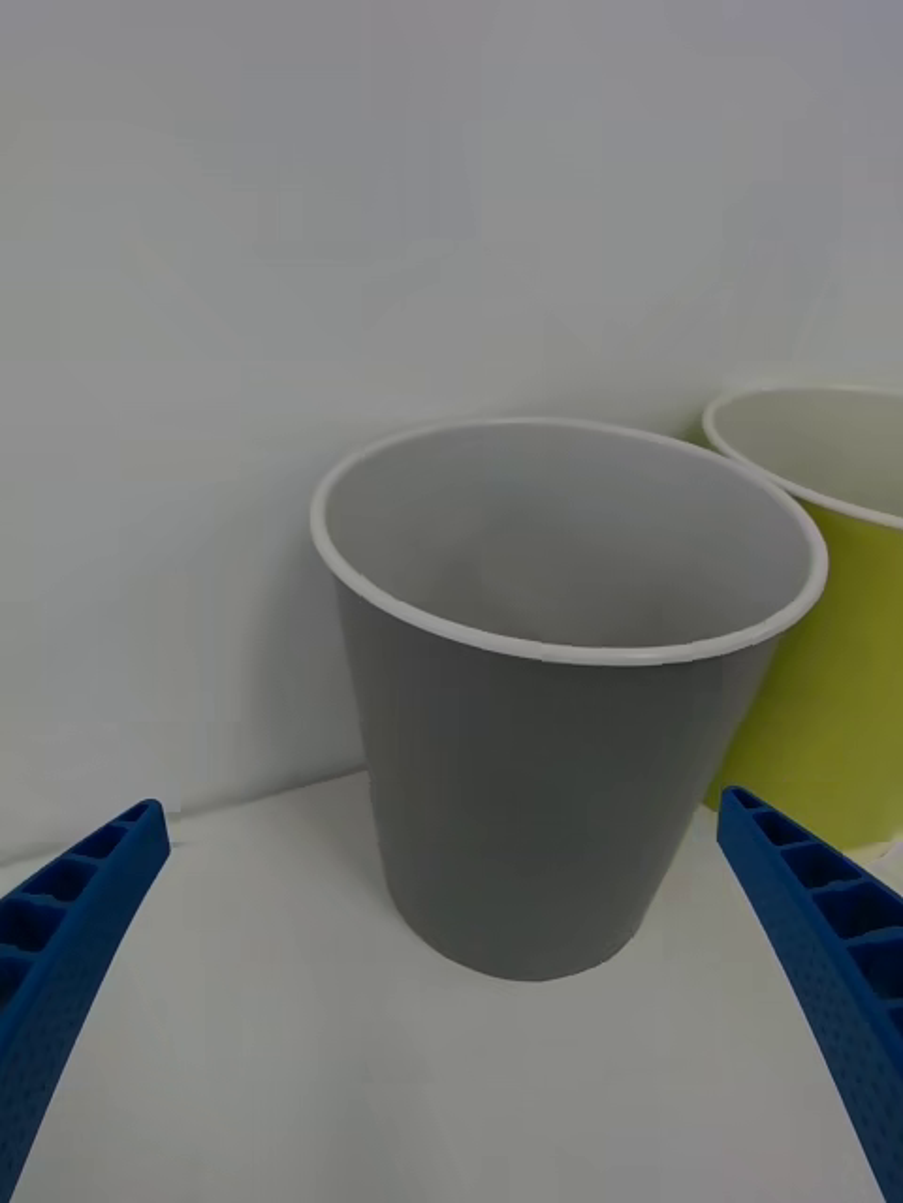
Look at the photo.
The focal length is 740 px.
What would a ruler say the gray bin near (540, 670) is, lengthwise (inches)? roughly 10.6 inches
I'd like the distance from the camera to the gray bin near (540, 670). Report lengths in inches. roughly 9.2 inches
